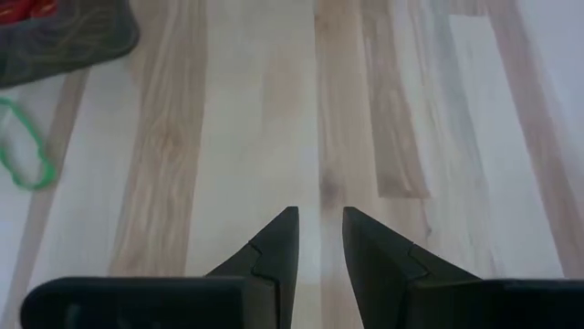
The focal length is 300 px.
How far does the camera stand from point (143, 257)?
0.187 m

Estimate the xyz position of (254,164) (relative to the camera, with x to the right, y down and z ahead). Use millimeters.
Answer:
(-29, -1, 215)

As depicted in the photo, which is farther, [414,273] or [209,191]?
[209,191]

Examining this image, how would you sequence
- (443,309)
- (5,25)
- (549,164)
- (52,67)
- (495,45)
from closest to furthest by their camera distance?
1. (443,309)
2. (5,25)
3. (52,67)
4. (549,164)
5. (495,45)

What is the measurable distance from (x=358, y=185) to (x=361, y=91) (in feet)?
0.266

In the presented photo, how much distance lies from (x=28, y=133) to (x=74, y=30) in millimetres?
80

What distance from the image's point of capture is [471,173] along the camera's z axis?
0.229 metres

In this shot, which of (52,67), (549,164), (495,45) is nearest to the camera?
(52,67)

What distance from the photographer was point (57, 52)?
0.203m

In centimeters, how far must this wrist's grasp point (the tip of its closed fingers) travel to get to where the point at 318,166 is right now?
11.1

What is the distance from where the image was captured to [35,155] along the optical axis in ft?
0.660

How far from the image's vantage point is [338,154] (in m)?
0.224

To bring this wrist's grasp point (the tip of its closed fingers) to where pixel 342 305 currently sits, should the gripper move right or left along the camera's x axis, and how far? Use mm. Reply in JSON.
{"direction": "right", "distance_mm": 21}

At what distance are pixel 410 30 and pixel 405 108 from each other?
0.085m

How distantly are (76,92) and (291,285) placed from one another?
23.1cm

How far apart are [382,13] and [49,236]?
318 mm

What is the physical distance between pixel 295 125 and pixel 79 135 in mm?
156

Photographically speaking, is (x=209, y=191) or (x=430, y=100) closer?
(x=209, y=191)

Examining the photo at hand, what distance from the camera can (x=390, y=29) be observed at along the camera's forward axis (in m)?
0.271

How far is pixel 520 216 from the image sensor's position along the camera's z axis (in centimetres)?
22.1

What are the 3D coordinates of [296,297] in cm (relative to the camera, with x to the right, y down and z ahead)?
(0.2, 8.3, 18.7)

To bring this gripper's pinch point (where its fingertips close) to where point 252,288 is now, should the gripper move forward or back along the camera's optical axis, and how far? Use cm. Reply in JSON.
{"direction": "back", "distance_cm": 7.2}

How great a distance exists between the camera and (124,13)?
0.696ft

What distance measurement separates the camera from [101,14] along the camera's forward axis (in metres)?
0.197

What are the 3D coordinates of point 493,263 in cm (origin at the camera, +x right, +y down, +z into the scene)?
(14.1, 6.9, 20.6)

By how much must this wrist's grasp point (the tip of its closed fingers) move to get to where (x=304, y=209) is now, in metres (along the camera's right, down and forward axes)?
(-0.003, 0.012, 0.098)

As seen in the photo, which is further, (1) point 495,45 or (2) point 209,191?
(1) point 495,45
